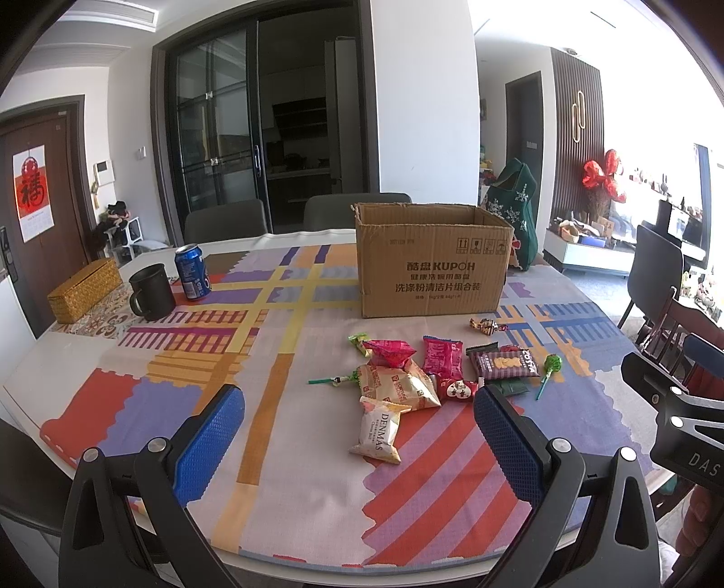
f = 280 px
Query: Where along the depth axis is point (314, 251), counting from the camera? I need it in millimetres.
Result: 712 mm.
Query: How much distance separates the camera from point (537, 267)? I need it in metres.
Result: 0.583 m.
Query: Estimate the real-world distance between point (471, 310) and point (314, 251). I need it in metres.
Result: 0.441 m.
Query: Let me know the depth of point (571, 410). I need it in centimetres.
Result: 24.3 cm.
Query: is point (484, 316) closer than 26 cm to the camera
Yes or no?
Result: No.
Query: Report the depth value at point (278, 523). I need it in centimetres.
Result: 17.4 cm.
